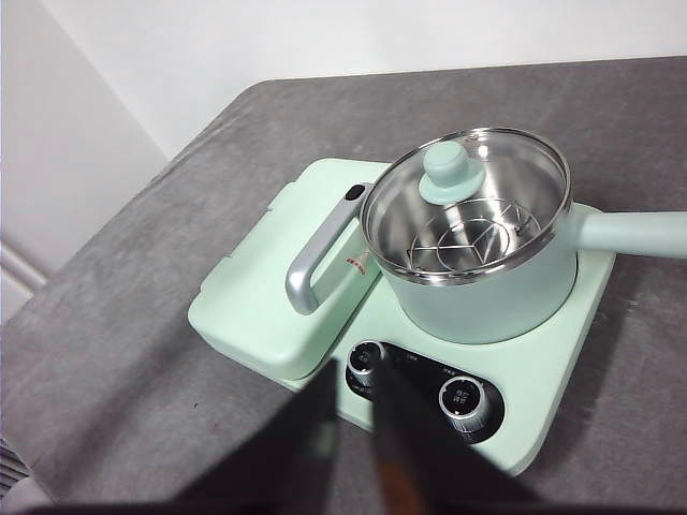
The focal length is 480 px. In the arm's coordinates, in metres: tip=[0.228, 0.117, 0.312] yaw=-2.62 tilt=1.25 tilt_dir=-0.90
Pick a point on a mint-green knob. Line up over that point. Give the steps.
Mint-green knob: at (454, 176)
Where the gripper would land: below the picture
Gap right in the picture ~ 0.032 m
Gap up in the picture ~ 0.218 m
Picture right, in the arm's axes = (cos(yaw), sin(yaw)) = (cos(-2.62), sin(-2.62)) = (-0.867, -0.498)
Picture up, in the arm's axes = (-sin(yaw), cos(yaw)) = (0.498, -0.867)
Move = gap right * picture right + gap up * picture up = 0.032 * (-0.867, -0.498) + 0.218 * (0.498, -0.867) = (0.081, -0.205) m
Goal = tip + move = (0.228, 0.117) + (0.081, -0.205) = (0.309, -0.088) m
Length of the move = sqrt(0.081**2 + (-0.205)**2) = 0.220 m
Already lined up (within 0.02 m)? 0.220 >= 0.02, so no
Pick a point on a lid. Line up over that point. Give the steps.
Lid: at (487, 206)
Where the gripper would land: below the picture
Gap right in the picture ~ 0.049 m
Gap up in the picture ~ 0.266 m
Picture right, in the arm's axes = (cos(yaw), sin(yaw)) = (cos(-2.62), sin(-2.62)) = (-0.867, -0.498)
Picture up, in the arm's axes = (-sin(yaw), cos(yaw)) = (0.498, -0.867)
Move = gap right * picture right + gap up * picture up = 0.049 * (-0.867, -0.498) + 0.266 * (0.498, -0.867) = (0.090, -0.255) m
Goal = tip + move = (0.228, 0.117) + (0.090, -0.255) = (0.318, -0.138) m
Length of the move = sqrt(0.090**2 + (-0.255)**2) = 0.270 m
Already lined up (within 0.02 m)? 0.270 >= 0.02, so no
